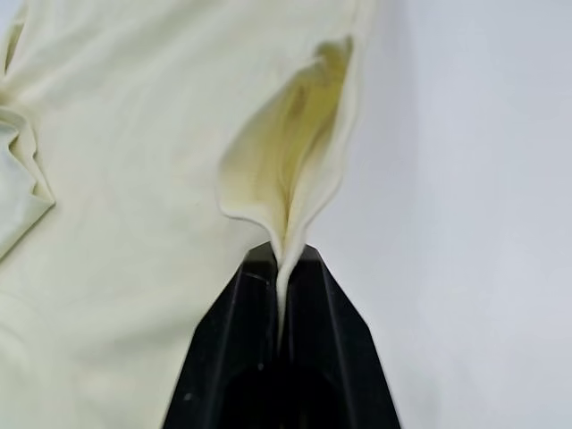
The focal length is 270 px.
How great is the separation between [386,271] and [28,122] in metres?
0.294

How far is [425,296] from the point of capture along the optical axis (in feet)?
0.397

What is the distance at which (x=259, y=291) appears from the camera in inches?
2.52

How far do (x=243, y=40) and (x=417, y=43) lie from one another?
10.8 cm

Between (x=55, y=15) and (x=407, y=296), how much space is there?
0.377m

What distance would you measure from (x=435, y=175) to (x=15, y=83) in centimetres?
34.6

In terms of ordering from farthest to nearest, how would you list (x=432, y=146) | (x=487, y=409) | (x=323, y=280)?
(x=432, y=146)
(x=487, y=409)
(x=323, y=280)

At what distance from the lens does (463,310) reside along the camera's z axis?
0.382 ft

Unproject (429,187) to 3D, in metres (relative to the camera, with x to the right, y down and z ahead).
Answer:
(0.070, -0.021, 0.133)

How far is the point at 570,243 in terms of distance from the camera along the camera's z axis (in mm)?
114

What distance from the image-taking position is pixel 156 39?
201 millimetres

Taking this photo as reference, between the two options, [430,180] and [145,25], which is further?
[145,25]

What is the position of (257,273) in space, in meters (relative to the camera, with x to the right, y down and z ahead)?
(-0.007, 0.011, 0.068)

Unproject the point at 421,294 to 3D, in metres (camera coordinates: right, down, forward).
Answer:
(0.061, 0.029, 0.122)

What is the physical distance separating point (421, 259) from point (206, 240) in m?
0.107

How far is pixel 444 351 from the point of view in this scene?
0.114m

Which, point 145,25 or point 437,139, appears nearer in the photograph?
point 437,139

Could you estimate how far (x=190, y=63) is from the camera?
18.8 centimetres

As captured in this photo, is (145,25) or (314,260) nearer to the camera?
(314,260)

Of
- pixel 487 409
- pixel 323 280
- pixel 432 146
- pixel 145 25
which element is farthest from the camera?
pixel 145 25

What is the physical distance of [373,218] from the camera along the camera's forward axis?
0.132 metres

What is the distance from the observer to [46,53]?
0.233 meters
